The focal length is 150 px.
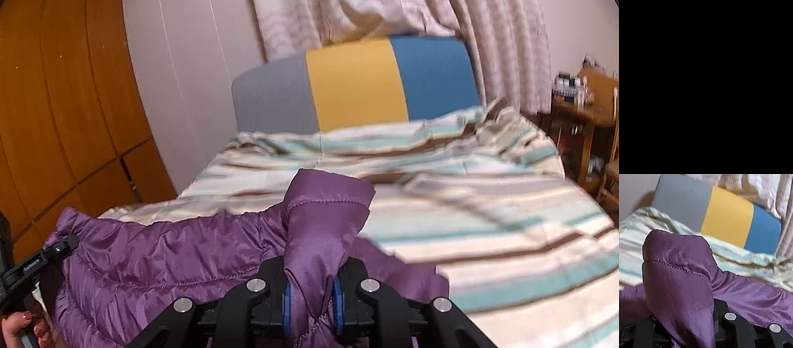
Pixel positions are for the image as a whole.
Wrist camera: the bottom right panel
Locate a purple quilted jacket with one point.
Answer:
(765, 303)

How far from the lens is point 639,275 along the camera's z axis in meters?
0.35

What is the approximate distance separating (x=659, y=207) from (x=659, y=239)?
3.027ft

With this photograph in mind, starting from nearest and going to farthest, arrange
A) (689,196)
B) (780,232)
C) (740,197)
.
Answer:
(689,196) → (740,197) → (780,232)

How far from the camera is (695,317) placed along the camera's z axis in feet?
0.23

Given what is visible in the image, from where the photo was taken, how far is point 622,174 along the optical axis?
38.85 inches

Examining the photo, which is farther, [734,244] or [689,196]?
[734,244]

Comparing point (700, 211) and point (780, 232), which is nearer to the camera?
point (700, 211)

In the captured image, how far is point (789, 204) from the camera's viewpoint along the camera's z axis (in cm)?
119.1

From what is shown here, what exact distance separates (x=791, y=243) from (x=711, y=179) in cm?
104.9

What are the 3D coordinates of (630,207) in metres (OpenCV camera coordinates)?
(-0.684, -0.481, 1.145)

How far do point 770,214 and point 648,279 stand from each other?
53.45 inches

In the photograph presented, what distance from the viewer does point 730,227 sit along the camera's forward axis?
3.521 feet

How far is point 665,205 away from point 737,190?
62.8 cm

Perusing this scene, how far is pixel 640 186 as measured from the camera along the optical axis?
1074mm

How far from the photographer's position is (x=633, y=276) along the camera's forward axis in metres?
0.34

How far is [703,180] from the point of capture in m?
1.10

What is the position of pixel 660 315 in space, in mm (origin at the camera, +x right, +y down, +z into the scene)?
(-24, 30, 73)
